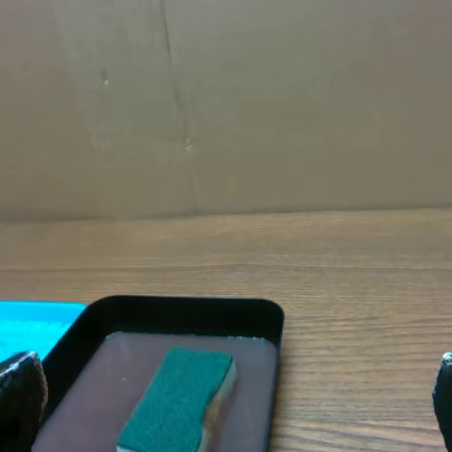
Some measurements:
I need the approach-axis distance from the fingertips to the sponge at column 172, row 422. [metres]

roughly 0.117 metres

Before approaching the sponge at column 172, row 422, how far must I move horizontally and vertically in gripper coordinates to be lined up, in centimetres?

4.3 centimetres left / 15.9 centimetres down

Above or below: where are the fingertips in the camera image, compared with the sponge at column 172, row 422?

above

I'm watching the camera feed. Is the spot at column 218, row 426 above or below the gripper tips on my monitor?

below

